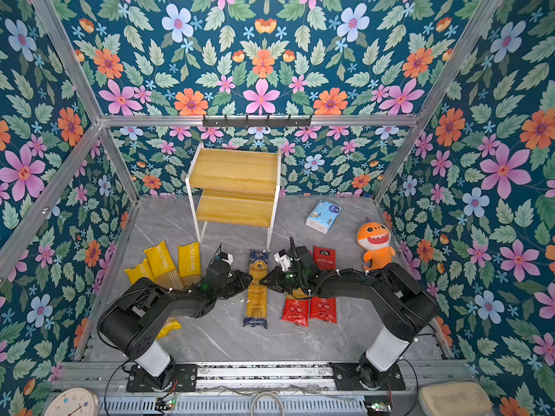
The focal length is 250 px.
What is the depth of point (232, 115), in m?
0.951
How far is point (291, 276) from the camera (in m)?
0.815
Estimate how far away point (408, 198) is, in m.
1.049
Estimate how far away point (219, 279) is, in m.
0.738
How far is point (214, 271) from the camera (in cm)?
71.8
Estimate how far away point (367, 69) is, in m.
0.825
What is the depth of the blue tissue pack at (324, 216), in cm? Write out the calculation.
Real span: about 10.8 cm
Edge pixels: (312, 210), (336, 222)
Span in pixels = sqrt((336 - 312)^2 + (222 - 210)^2) = 27 px
Distance = focal length * real span / span in pixels = 250 * 10.8 / 27 = 100.0 cm
